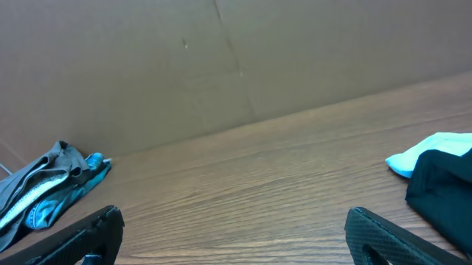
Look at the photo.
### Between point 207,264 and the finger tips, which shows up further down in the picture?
point 207,264

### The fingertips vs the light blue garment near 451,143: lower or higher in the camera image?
lower

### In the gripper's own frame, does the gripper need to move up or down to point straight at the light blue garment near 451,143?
down

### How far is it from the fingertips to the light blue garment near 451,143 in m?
about 0.380 meters

